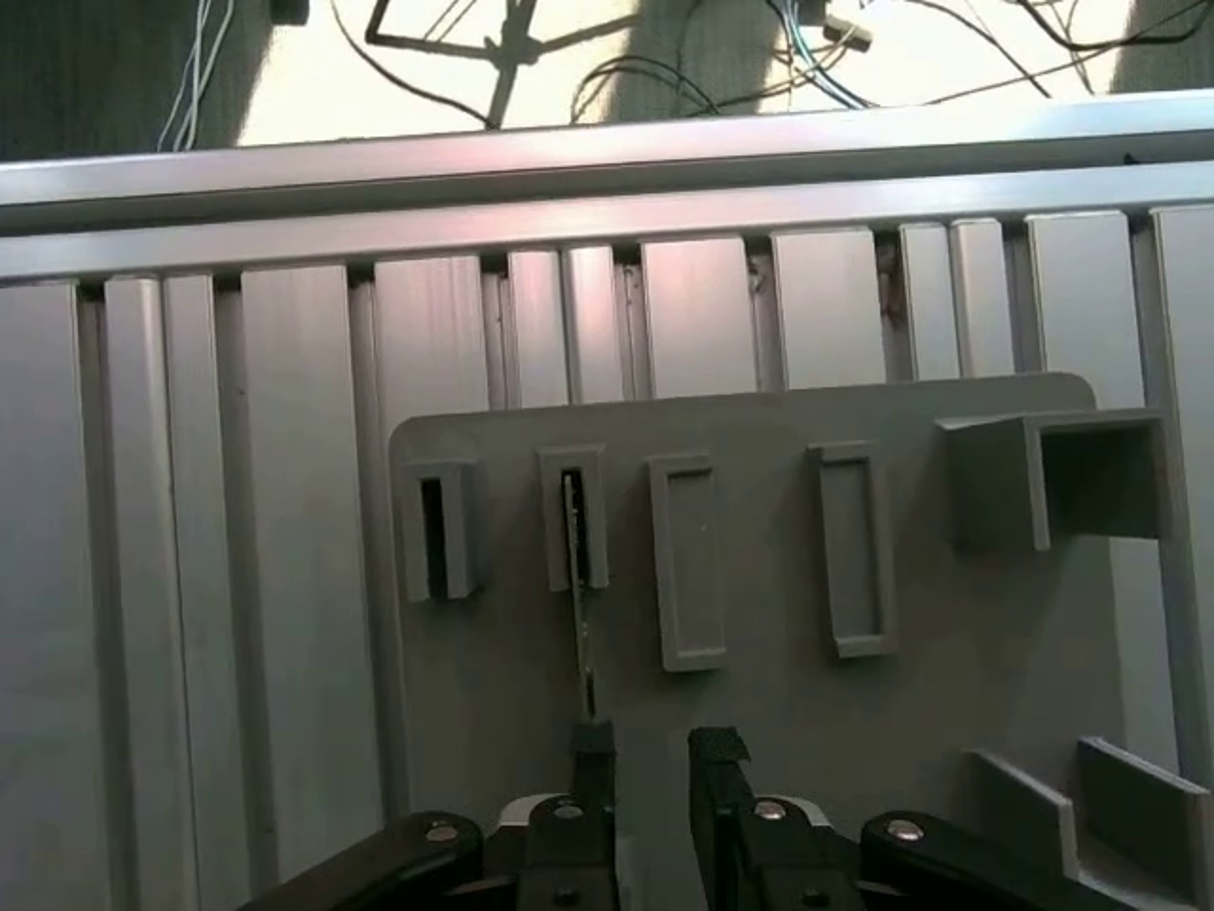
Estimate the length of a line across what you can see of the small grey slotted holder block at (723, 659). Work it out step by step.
Real span ≈ 20.5 cm
Endpoints: (405, 676), (1116, 640)
Apparent span = √((1116 − 405)² + (676 − 640)²) = 712 px
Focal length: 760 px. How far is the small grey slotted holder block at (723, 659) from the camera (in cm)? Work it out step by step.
Distance from the camera = focal length × real span / apparent span = 760 × 20.5 / 712 = 21.9 cm
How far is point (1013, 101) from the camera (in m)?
0.229
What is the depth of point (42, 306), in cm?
21.9
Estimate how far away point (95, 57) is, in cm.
106.2
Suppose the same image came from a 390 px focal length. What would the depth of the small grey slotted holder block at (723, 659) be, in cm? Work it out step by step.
Distance from the camera = focal length × real span / apparent span = 390 × 20.5 / 712 = 11.2 cm
